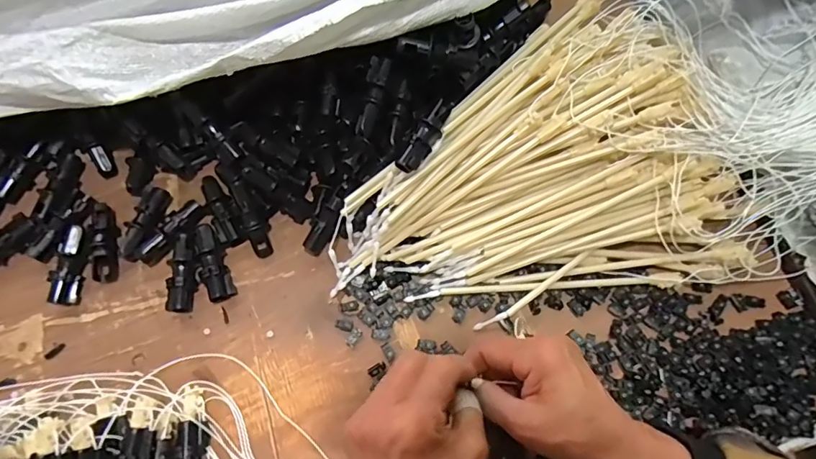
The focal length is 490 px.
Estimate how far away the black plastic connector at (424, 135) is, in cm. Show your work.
Edges: (444, 101), (402, 171)
Actual size ~ 6.6 cm
Size in the image = sqrt((444 - 402)**2 + (171 - 101)**2) = 82 px
Distance = focal length * actual size / size in the image = 490 * 6.6 / 82 = 39.4 cm
